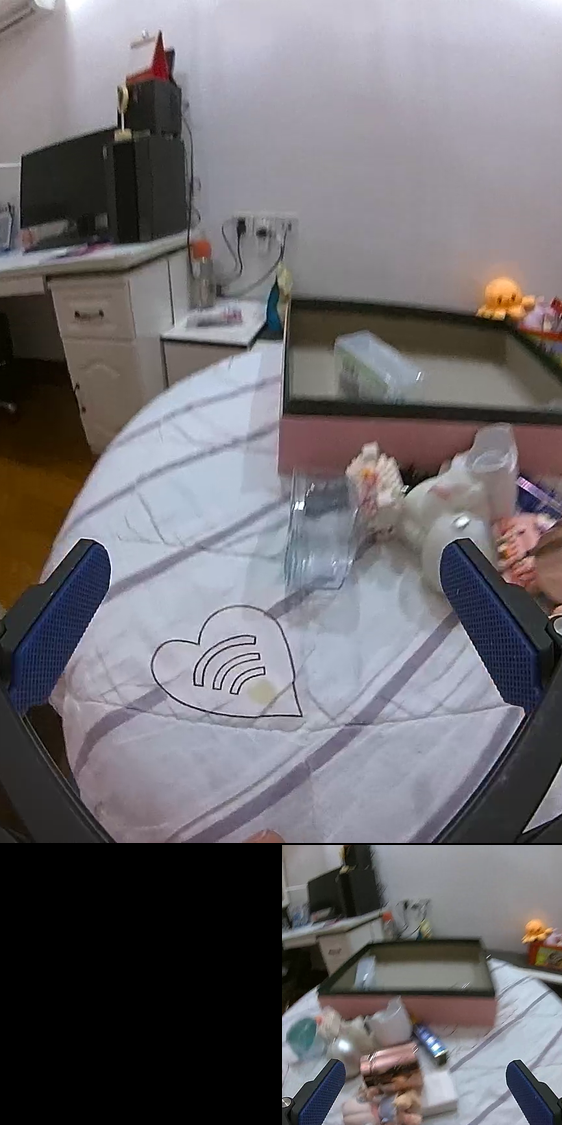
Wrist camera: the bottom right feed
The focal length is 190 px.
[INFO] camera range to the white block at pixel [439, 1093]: 16.1 centimeters
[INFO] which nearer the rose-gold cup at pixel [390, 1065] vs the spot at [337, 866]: the rose-gold cup at pixel [390, 1065]
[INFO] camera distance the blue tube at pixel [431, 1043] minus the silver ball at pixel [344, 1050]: 3.1 centimeters
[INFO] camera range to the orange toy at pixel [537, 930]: 102.6 centimeters
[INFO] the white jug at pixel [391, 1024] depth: 23.1 centimeters
